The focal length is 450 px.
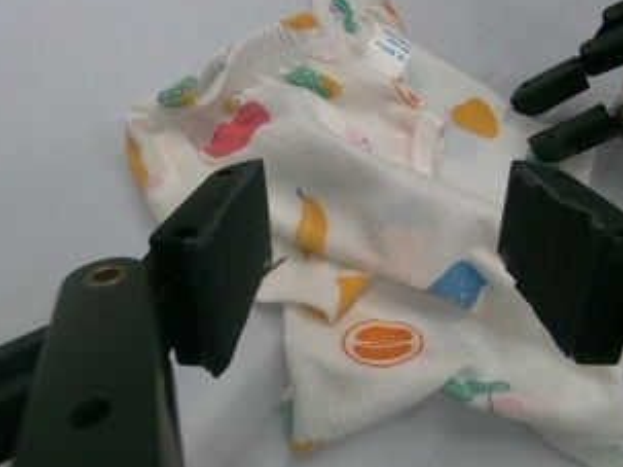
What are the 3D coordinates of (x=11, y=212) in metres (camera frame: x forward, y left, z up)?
(0.173, 0.110, 0.008)

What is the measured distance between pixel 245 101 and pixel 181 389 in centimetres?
12.3

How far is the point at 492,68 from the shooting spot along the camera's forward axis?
0.910 ft

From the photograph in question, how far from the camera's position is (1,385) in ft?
0.228

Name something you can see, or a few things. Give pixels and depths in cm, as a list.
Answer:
- cloth (381, 227): 17.2 cm
- small white label (391, 54): 21.2 cm

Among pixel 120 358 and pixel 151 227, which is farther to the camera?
pixel 151 227

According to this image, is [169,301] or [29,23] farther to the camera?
[29,23]

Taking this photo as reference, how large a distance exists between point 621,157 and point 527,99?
0.256 feet

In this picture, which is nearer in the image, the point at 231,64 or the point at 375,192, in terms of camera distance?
the point at 375,192

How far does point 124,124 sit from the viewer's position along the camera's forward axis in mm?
202

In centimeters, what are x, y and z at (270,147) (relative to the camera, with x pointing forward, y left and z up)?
(18.8, 1.7, 3.6)

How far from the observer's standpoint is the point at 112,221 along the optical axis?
7.05 inches

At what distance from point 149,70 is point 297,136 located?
89mm

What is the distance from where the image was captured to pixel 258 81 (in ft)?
0.692

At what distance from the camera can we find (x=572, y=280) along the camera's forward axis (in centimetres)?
8.3

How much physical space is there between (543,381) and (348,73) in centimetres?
15.9

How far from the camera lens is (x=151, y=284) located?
79 mm

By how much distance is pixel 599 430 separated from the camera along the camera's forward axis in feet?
0.542
